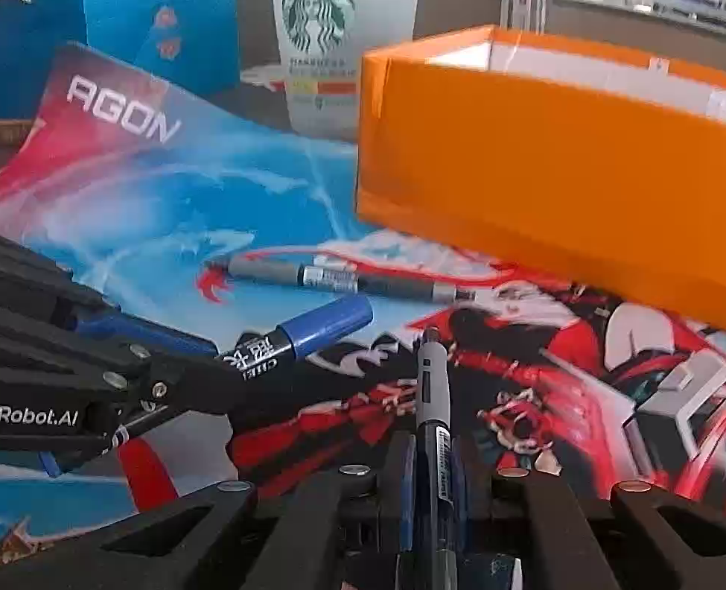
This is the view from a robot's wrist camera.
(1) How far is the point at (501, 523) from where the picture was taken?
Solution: 3.4 in
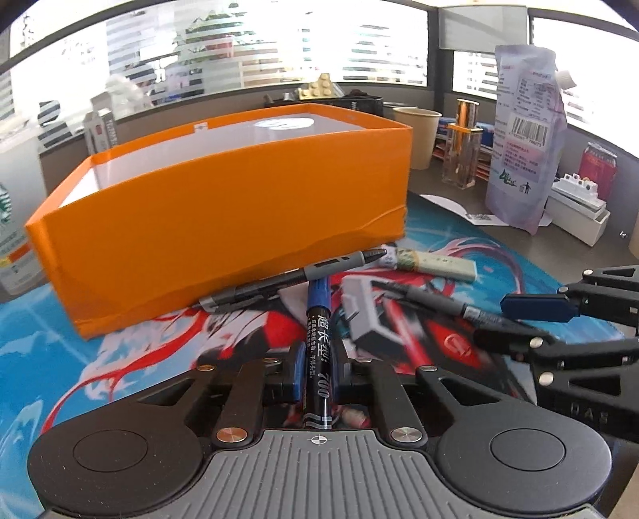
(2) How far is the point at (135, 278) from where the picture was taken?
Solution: 6.7 in
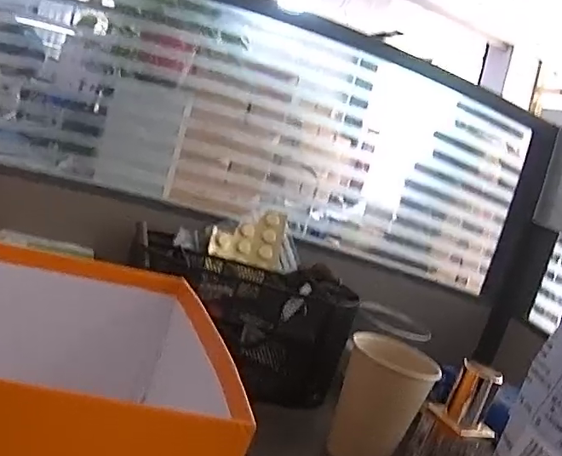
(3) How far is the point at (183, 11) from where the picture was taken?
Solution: 22.8 in
